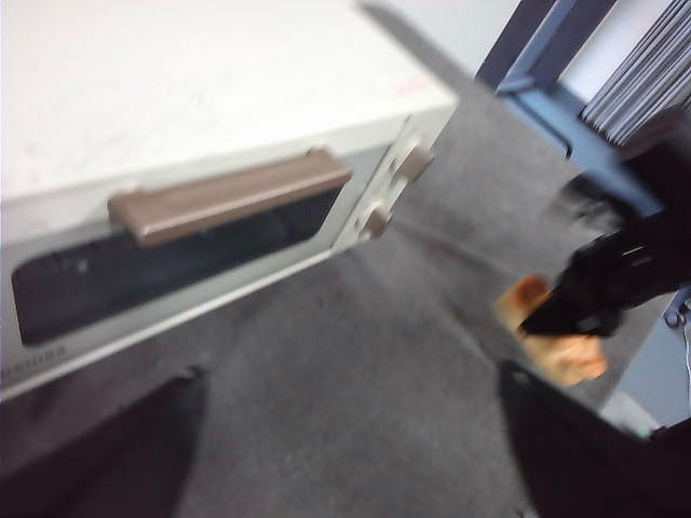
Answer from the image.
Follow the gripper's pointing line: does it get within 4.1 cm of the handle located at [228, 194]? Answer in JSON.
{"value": false}
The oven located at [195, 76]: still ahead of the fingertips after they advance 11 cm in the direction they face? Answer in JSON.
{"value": true}
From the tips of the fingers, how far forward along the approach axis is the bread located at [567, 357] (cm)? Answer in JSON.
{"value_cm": 28.3}
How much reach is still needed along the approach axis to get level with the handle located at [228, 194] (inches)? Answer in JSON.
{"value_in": 5.3}
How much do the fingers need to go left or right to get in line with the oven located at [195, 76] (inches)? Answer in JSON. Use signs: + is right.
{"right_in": -3.5}
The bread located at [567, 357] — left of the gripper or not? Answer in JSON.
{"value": false}
